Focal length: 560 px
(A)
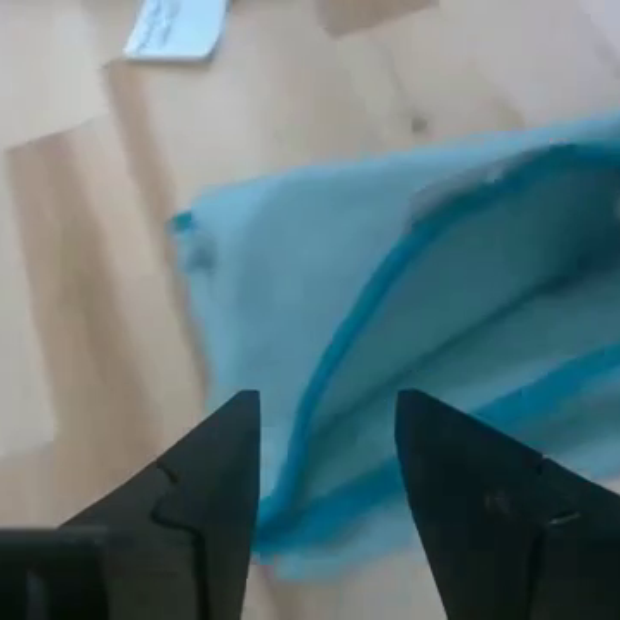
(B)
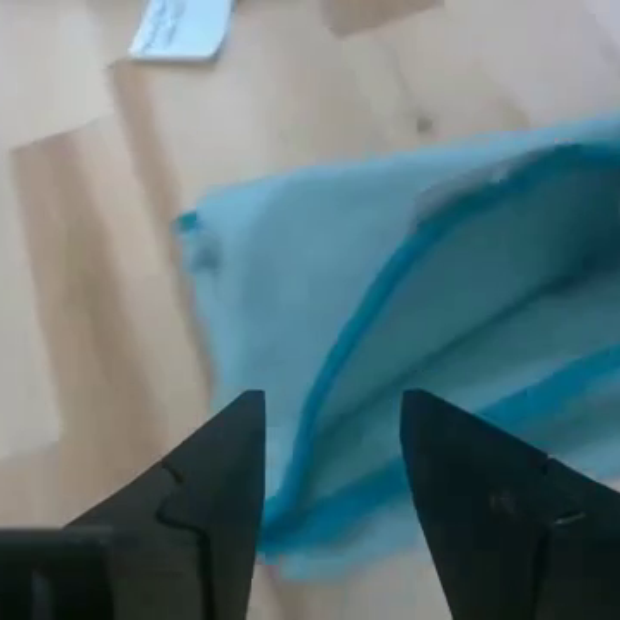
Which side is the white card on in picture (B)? Left
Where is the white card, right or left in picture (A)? Left
